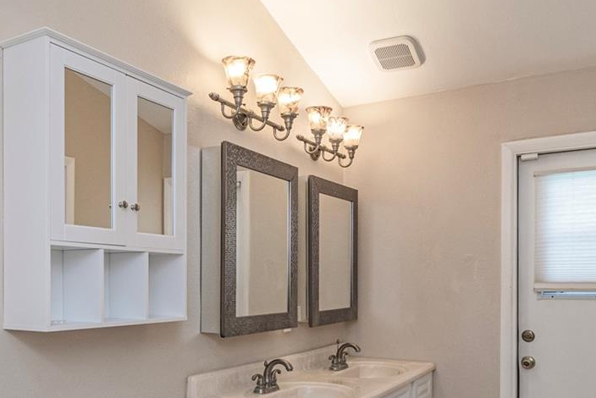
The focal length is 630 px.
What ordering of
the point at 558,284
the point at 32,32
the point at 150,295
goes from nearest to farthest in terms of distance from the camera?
the point at 32,32 < the point at 150,295 < the point at 558,284

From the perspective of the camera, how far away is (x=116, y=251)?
1.92 m

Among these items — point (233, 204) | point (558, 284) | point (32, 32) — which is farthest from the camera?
point (558, 284)

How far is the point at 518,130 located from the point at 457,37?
0.61 metres

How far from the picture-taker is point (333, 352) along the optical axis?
3.38m

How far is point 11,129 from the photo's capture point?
1709mm

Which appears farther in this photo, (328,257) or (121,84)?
(328,257)

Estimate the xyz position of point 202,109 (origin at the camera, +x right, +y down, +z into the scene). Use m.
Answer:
(-0.38, -0.35, 2.53)

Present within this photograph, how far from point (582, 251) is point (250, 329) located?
176 cm

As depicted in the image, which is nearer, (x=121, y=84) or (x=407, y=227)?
(x=121, y=84)

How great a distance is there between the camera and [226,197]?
2.48 meters

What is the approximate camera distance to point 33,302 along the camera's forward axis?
161 centimetres

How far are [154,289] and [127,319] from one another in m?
0.24

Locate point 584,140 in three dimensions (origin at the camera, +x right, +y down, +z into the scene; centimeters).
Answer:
(139, -27, 319)

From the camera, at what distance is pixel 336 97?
145 inches

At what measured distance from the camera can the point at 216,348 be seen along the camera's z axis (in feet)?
8.23

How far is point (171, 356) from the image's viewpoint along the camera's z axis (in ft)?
7.40

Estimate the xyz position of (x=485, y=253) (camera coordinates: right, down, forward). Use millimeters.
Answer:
(971, 297, 3327)

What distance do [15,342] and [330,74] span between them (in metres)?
2.31

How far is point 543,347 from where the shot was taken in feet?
10.6

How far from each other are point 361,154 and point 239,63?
1.32 metres

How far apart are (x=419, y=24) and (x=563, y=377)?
1.87m

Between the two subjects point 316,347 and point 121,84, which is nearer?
point 121,84
